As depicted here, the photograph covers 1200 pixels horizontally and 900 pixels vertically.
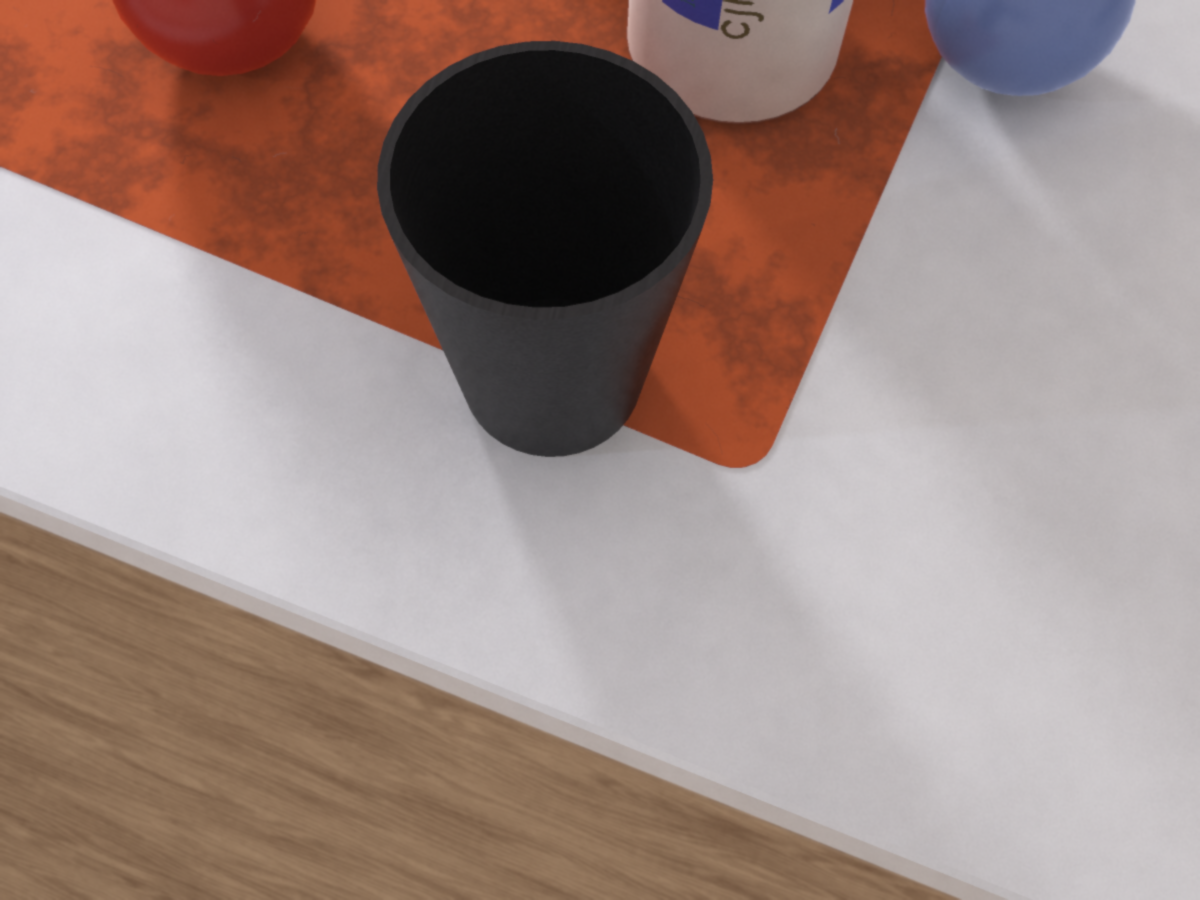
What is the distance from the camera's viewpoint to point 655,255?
36.1 cm

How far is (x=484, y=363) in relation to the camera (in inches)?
13.00

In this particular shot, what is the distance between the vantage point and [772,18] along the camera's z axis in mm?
396

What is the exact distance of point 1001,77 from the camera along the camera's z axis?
0.422m

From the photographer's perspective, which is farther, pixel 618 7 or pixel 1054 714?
pixel 618 7

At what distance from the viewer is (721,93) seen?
1.405ft

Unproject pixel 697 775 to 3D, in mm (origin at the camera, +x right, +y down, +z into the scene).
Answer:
(27, 90, 361)

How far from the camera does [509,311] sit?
294 mm

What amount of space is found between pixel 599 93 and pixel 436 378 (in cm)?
11.2

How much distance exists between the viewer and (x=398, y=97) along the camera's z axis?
44.8 cm

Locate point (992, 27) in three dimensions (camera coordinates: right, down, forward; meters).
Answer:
(0.123, -0.133, 0.409)

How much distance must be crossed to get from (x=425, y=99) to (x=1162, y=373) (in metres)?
0.247

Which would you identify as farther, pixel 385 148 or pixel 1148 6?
pixel 1148 6

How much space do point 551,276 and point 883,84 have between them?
0.145 meters

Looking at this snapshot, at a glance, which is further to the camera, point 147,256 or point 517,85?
point 147,256

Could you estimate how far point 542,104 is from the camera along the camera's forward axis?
0.341 meters

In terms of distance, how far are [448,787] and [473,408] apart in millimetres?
956
